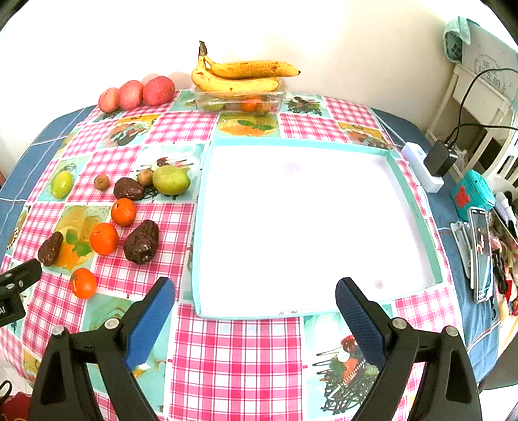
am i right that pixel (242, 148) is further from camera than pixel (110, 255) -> yep
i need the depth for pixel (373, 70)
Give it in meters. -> roughly 0.389 meters
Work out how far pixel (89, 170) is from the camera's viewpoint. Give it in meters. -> roughly 0.278 meters
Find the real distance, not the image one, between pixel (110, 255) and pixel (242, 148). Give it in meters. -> roughly 0.222 meters
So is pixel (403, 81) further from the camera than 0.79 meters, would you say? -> nope
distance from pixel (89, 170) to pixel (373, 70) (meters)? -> roughly 0.660 meters
